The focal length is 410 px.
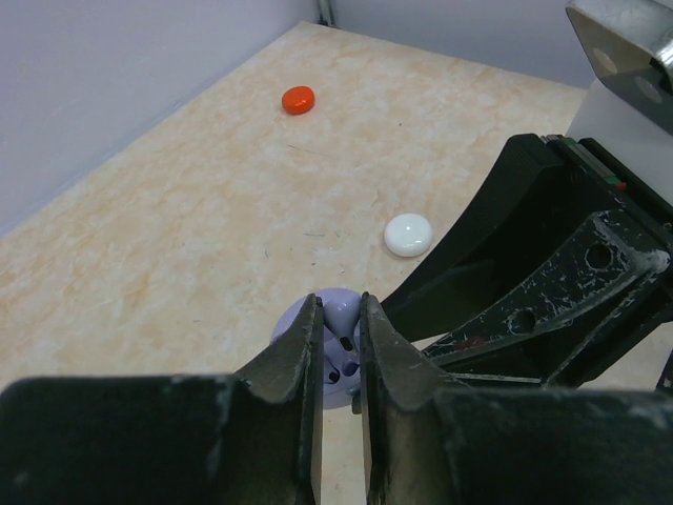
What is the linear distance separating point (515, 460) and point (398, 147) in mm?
513

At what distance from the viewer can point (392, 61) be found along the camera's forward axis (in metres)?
0.635

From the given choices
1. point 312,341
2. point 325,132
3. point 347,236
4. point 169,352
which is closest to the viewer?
point 312,341

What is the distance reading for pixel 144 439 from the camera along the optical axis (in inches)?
1.22

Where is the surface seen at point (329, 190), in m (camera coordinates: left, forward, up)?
(0.015, 0.494, 0.075)

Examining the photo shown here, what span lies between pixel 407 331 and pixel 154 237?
40.6cm

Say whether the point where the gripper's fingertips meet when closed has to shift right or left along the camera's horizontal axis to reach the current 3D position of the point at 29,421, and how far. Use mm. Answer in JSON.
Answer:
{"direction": "left", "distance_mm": 26}

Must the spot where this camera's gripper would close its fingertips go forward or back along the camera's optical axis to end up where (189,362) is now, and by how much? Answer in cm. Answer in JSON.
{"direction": "forward", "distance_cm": 24.2}

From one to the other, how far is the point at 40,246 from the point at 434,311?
0.550 metres

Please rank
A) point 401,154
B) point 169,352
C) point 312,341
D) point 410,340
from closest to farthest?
1. point 312,341
2. point 410,340
3. point 169,352
4. point 401,154

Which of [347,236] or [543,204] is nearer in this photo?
[543,204]

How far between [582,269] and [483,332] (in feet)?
0.129

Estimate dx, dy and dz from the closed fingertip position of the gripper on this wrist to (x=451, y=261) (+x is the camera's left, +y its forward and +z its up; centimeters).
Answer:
(-4.4, 1.8, 1.6)

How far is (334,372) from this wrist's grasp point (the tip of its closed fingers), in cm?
3.0

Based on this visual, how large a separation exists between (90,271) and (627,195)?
1.729ft

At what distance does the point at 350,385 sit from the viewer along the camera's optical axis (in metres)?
0.163

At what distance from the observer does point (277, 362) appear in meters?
0.087

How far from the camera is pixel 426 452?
44 millimetres

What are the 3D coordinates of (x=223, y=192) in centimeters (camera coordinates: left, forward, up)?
(15.2, 52.5, 7.8)

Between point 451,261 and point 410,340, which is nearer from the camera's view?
point 451,261

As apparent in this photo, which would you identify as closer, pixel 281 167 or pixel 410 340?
pixel 410 340

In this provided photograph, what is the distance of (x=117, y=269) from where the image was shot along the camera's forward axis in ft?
1.568

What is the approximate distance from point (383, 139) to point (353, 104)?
3.65 inches

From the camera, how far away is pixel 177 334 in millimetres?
413

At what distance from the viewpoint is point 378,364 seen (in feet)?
0.280

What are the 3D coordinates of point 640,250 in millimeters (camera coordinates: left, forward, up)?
(-83, 113, 1)

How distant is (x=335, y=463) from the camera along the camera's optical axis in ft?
1.045
